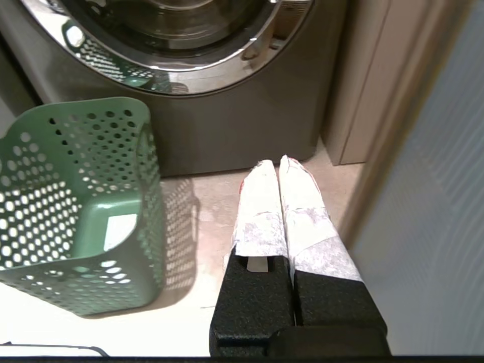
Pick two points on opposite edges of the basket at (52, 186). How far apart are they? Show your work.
Physical size ≈ 43.0 cm
Edge pixels: (39, 106), (73, 312)
Size in the image = √((73 - 39)² + (312 - 106)²) = 209 px
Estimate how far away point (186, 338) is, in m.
0.69
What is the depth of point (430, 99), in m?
0.39
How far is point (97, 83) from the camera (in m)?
0.69
